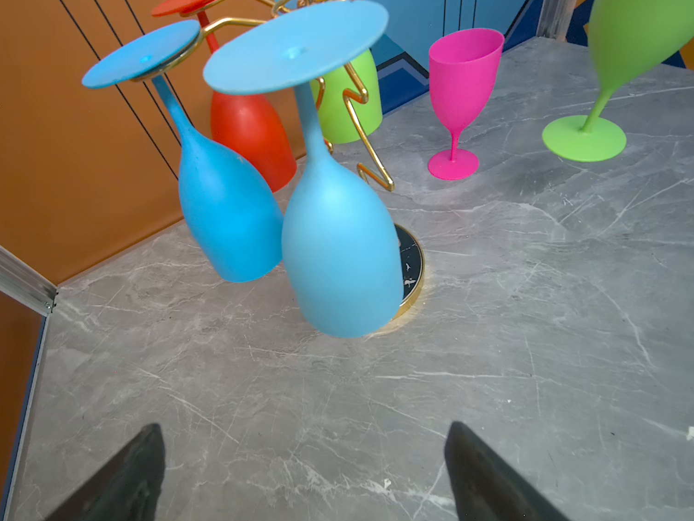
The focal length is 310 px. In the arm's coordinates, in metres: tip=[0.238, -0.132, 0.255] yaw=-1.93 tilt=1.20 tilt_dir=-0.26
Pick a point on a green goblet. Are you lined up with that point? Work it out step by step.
Green goblet: pixel (644, 24)
Spot straight below the gripper: (370, 517)
Offset right in the picture ≈ 0.266 m
Offset up in the picture ≈ 0.260 m
Picture right, in the arm's axes = (cos(yaw), sin(yaw)) = (cos(-1.93), sin(-1.93)) = (-0.352, -0.936)
Picture up, in the arm's axes = (-sin(yaw), cos(yaw)) = (0.936, -0.352)
Move = offset right · picture right + offset up · picture up = 0.266 · (-0.352, -0.936) + 0.260 · (0.936, -0.352) = (0.150, -0.340) m
Target = tip + move = (0.238, -0.132) + (0.150, -0.340) = (0.388, -0.472) m
Length of the move = √(0.150² + (-0.340)²) = 0.372 m
Lined up (within 0.02 m)? 0.372 ≥ 0.02, so no
